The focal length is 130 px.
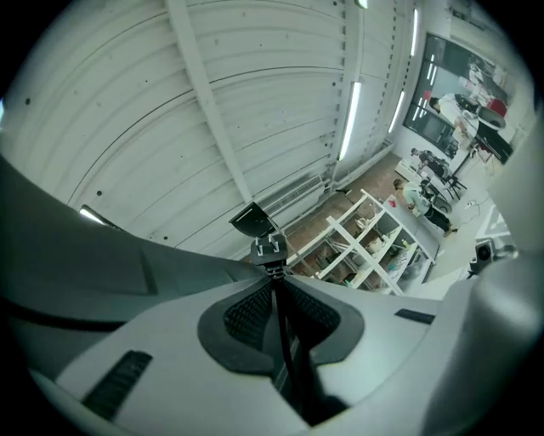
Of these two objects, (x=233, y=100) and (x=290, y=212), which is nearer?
(x=233, y=100)

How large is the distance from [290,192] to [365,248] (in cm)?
178.3

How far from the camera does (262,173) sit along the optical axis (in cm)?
174.5

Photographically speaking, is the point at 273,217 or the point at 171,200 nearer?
the point at 171,200

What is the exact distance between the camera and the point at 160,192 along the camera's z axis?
106.7cm

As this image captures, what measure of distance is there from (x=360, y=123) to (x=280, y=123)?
2176mm

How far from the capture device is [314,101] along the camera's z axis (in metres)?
1.31

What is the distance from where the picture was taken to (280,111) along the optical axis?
4.037ft

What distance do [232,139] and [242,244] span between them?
82.30 inches

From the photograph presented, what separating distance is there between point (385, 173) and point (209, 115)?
183.24 inches

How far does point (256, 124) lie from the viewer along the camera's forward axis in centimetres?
120.7

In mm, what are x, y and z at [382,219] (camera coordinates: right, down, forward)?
(2083, 97, 2019)

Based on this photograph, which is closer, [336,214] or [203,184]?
[203,184]

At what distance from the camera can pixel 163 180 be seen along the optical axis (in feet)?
3.34

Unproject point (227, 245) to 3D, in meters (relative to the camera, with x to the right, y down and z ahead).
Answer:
(-0.900, 0.616, 2.403)

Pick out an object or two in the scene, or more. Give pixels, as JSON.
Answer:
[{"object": "cable", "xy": [283, 349]}]

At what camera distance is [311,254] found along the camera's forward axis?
2296mm

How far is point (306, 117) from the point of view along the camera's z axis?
1.45 m
